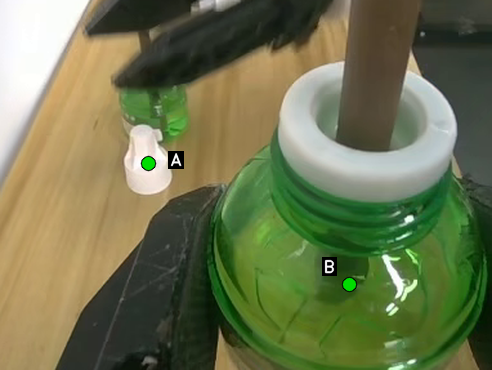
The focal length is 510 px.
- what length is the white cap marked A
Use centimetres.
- approx. 4.0 cm
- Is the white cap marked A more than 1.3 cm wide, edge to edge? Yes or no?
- yes
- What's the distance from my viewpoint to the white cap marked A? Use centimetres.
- approx. 28.9 cm
